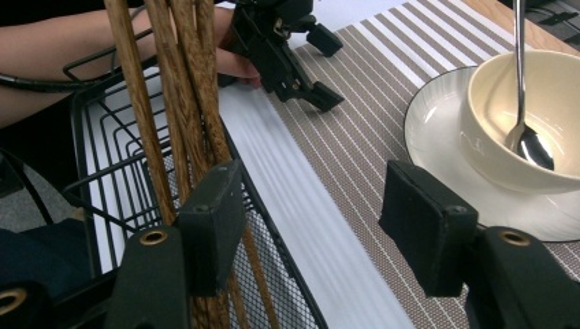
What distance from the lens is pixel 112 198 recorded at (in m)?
0.29

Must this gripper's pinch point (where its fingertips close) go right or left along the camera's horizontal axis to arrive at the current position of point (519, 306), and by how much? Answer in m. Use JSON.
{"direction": "right", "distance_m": 0.030}

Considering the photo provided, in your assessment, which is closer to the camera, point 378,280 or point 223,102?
point 378,280

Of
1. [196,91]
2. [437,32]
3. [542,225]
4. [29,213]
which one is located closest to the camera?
[196,91]

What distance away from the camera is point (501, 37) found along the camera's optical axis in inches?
14.15

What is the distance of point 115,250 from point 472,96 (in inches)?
13.66

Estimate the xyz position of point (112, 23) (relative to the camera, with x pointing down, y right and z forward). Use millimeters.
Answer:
(-51, -64, 108)

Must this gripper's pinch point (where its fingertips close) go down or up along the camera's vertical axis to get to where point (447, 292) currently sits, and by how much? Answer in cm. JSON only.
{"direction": "down", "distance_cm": 2.6}

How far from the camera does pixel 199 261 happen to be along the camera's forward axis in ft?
0.24

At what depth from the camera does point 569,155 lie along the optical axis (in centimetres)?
24.9

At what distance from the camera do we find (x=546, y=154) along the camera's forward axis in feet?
0.78

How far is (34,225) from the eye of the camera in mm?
1053

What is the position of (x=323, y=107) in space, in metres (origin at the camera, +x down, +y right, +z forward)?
(-0.059, 0.036, 0.311)

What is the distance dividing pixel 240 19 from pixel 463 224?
25.9cm

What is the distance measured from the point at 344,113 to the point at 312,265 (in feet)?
0.54

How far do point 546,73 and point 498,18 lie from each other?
0.692 ft

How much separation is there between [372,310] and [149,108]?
8.20 inches

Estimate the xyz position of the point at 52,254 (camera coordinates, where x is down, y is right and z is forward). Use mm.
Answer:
(84, -222, 277)

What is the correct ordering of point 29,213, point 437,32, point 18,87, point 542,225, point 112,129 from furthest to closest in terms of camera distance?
point 29,213 > point 437,32 > point 112,129 > point 18,87 > point 542,225

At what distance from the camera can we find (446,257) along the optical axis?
71 mm

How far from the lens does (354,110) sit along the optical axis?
0.32 meters

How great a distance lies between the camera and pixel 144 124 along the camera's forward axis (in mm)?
122

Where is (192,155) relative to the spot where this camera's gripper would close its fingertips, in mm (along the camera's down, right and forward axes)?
(-10, -51, 16)

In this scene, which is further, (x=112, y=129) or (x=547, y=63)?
(x=112, y=129)

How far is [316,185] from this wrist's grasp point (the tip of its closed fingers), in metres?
0.17

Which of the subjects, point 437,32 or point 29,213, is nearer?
point 437,32

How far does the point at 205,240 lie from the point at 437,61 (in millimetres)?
368
